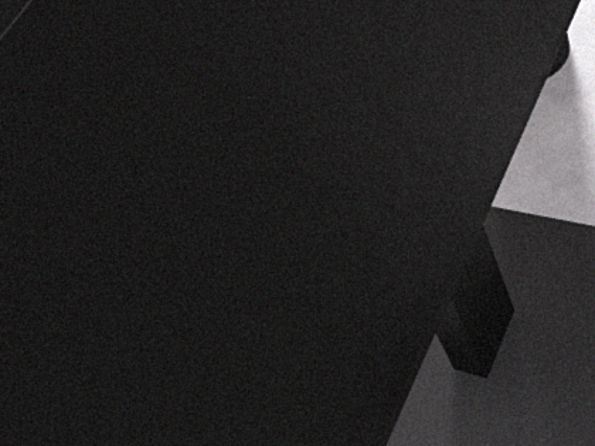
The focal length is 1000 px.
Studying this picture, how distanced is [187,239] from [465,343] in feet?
1.07

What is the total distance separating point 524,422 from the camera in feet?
2.10

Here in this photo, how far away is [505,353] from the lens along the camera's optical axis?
67.4 cm

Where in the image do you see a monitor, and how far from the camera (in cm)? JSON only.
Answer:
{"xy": [227, 220], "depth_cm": 37.0}

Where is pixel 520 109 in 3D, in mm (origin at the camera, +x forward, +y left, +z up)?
(601, -137, 70)

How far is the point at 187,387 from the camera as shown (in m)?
0.37

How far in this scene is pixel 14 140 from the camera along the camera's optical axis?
28.2 centimetres

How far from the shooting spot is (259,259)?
393 mm

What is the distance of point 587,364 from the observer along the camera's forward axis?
25.49 inches

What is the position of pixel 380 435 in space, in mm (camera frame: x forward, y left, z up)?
(516, -43, -110)

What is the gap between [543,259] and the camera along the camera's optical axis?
2.314 feet

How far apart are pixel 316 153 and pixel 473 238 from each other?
0.19m

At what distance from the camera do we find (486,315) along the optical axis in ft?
2.12
